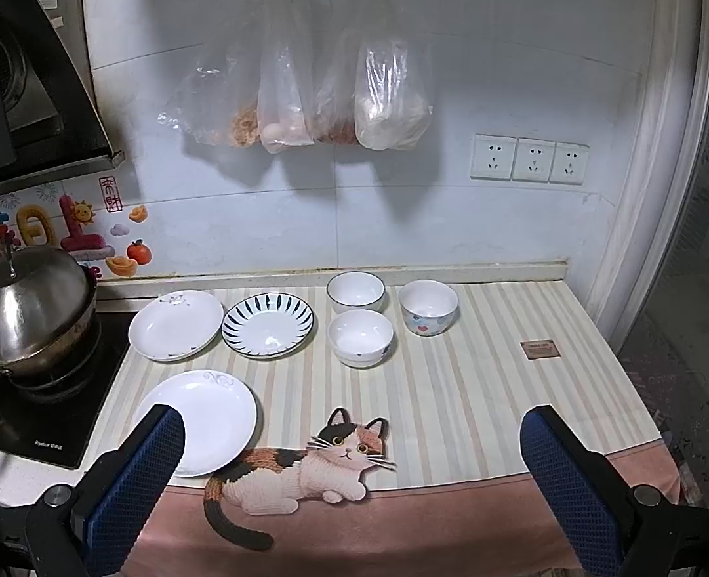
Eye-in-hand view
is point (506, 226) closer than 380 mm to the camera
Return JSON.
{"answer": false}

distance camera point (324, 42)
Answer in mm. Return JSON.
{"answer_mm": 589}

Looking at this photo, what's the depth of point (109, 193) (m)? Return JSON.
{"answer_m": 0.723}

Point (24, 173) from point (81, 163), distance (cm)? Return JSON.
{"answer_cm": 16.2}

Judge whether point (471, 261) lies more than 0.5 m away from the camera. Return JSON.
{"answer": true}

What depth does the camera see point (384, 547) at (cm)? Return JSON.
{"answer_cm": 44.8}

